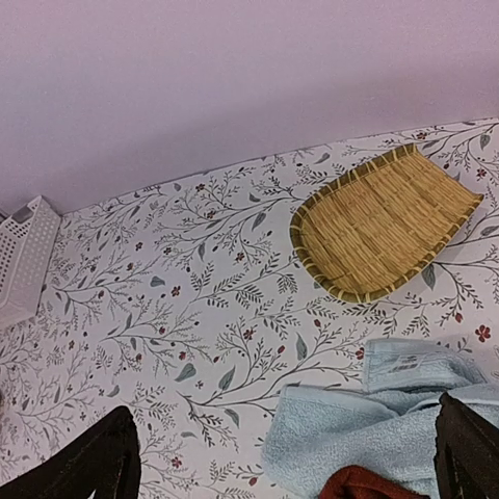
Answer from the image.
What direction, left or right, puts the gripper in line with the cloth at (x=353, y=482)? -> Right.
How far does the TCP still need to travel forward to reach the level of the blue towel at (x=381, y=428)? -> I'd say 4.0 inches.
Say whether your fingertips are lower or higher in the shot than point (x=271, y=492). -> The fingertips are higher in the shot.
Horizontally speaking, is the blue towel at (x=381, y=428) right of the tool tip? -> yes
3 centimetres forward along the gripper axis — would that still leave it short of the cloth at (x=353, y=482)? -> yes
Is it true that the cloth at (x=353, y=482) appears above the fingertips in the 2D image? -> No.
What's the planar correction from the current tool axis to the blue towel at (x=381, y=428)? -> Move 3.1 inches right and 5.9 inches down.
